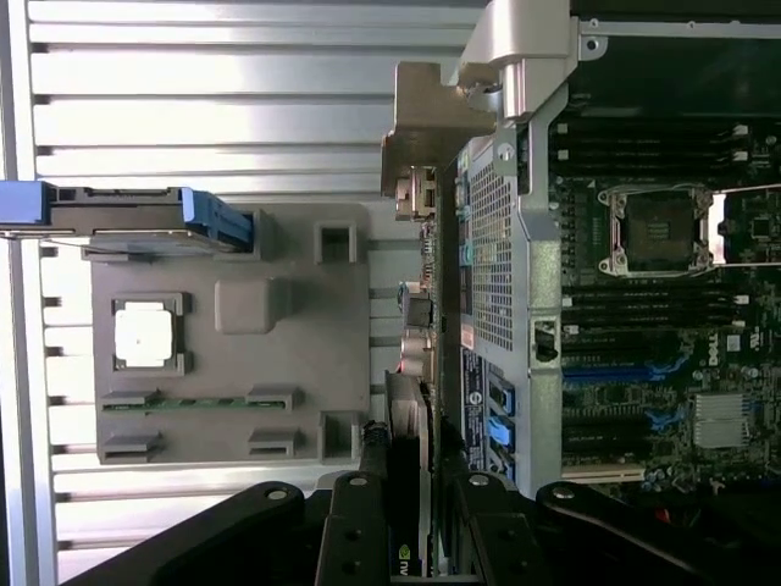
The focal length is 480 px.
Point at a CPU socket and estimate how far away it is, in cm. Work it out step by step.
Pixel: (657, 220)
Opposite edges: (610, 231), (707, 231)
Span in the image = 707 - 610 = 97 px
Actual span ≈ 8.0 cm
Distance = focal length · actual span / span in the image = 480 · 8.0 / 97 = 39.6 cm
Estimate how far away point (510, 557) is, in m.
0.076
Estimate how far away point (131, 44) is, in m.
0.380
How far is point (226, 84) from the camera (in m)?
0.385
